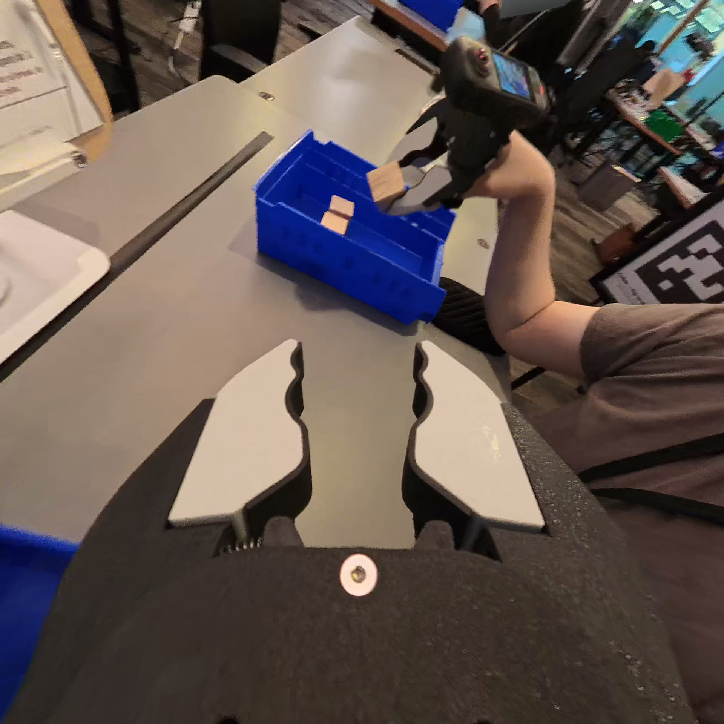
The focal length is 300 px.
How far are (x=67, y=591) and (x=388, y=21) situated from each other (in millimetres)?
2165

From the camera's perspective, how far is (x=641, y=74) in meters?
3.548

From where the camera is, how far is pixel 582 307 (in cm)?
42.9

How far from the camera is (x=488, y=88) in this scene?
0.245m

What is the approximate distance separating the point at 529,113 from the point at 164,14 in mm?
3174

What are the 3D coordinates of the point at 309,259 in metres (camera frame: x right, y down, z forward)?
(-0.077, -0.148, 0.442)

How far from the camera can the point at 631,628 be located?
0.047m

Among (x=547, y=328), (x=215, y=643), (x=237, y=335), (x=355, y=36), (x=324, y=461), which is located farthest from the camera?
(x=355, y=36)

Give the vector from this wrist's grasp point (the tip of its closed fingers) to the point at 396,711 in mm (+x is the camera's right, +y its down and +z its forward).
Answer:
(5, 51, -107)

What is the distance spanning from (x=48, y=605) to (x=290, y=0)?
4914 millimetres

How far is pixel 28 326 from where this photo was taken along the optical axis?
0.973 feet

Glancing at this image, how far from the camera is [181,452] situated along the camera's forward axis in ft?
0.243

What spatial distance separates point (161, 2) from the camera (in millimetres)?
2140

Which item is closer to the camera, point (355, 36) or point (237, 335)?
point (237, 335)

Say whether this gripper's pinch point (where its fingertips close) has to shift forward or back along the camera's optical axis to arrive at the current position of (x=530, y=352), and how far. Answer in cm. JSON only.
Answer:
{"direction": "forward", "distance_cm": 32.6}

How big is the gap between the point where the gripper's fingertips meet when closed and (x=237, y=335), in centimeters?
28.3

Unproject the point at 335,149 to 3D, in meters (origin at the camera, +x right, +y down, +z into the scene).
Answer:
(-0.044, -0.349, 0.500)

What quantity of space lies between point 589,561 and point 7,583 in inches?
14.15

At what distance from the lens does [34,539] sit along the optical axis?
164 millimetres

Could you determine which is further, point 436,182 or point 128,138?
point 128,138

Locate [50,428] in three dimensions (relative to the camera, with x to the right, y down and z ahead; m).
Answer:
(-0.277, 0.059, 0.269)

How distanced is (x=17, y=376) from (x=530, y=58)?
2242 mm

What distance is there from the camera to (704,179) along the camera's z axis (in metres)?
3.725

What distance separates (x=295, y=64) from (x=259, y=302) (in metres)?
0.931

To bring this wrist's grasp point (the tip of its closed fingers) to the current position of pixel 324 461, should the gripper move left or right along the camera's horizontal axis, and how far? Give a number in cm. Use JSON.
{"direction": "left", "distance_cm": 4.2}

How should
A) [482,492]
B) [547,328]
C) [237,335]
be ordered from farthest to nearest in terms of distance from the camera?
[547,328] > [237,335] > [482,492]

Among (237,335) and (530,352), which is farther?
(530,352)
